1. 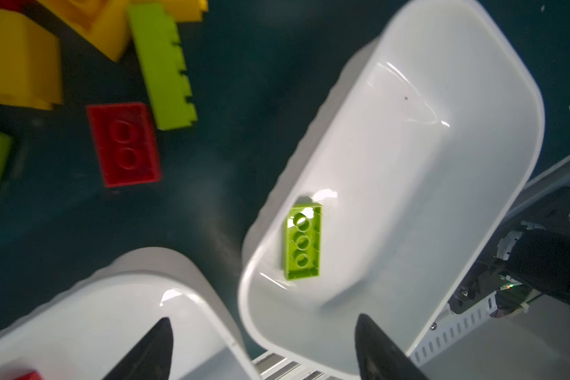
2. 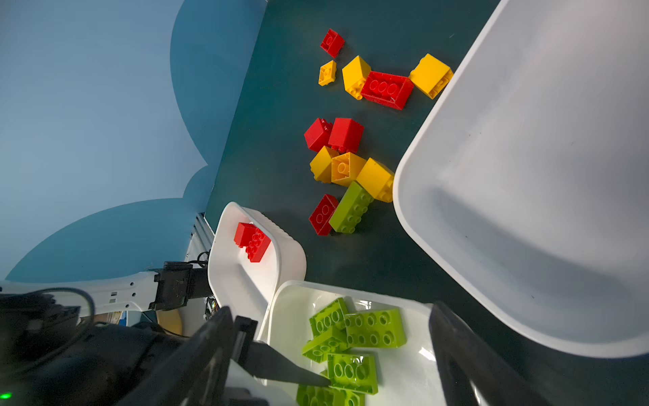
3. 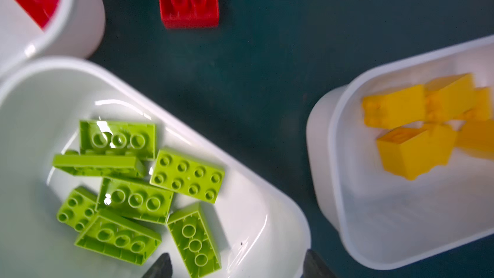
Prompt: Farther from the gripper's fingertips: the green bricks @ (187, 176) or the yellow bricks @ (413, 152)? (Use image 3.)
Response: the yellow bricks

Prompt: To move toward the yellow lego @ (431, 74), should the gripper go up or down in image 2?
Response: up

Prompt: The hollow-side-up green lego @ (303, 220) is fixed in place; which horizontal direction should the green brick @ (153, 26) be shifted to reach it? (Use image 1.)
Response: right

